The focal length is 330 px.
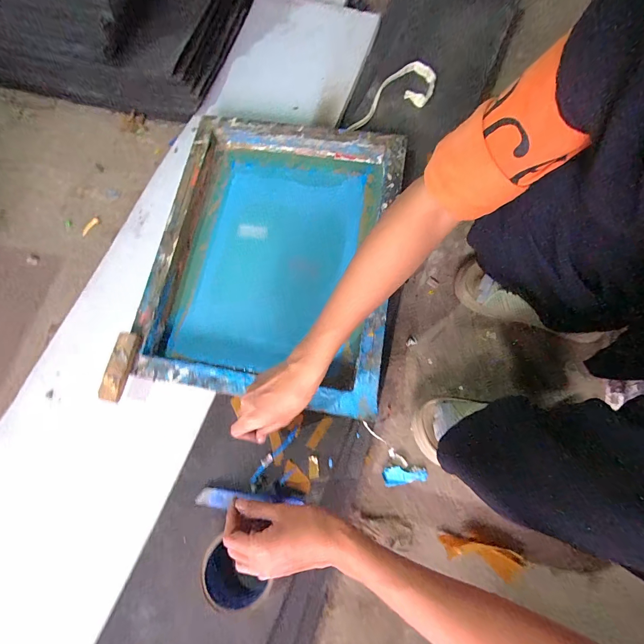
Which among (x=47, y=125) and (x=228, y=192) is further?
(x=47, y=125)

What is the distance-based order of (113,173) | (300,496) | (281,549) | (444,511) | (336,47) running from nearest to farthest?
(281,549) → (300,496) → (444,511) → (113,173) → (336,47)

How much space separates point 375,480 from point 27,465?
49.8 cm

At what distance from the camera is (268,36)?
26.54 inches

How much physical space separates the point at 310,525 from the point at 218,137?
60.2 centimetres

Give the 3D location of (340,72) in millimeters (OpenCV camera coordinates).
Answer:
(46, -619, 820)

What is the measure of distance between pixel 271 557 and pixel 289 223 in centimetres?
47.0

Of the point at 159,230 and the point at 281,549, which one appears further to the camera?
the point at 159,230

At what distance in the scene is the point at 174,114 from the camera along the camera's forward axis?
68.6cm

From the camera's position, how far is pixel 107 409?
1.605ft

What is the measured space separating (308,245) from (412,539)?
1.569 feet

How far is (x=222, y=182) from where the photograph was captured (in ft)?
1.902

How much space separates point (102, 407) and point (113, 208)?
373 millimetres

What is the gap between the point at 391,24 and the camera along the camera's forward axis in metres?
0.696

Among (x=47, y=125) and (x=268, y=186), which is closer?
(x=268, y=186)

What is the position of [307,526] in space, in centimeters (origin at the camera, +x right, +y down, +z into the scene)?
(-1.4, 20.1, 32.4)

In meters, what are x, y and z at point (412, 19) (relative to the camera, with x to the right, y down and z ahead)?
(0.194, -0.649, 0.708)

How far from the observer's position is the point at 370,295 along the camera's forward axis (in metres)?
0.331

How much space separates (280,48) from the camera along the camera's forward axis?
699 mm

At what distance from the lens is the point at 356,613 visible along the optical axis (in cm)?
46.0

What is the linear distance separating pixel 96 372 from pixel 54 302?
199mm

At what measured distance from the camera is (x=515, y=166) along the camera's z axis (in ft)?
0.781

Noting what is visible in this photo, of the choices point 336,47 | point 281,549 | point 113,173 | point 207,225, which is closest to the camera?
point 281,549
